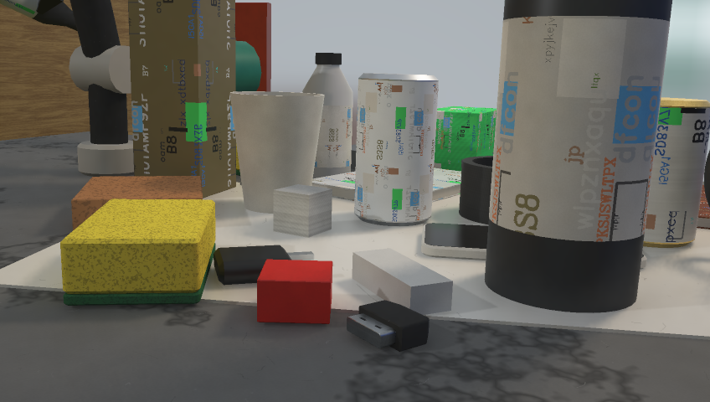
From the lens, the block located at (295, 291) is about 328 millimeters away.
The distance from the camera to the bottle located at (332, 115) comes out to 746 millimeters.
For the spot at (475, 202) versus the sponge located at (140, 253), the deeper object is the spot at (475, 202).
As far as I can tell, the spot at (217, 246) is 466 millimeters from the camera.
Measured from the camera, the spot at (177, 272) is 349 millimeters away.
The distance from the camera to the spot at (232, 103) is 570 millimeters.
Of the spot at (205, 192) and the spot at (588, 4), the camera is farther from the spot at (205, 192).
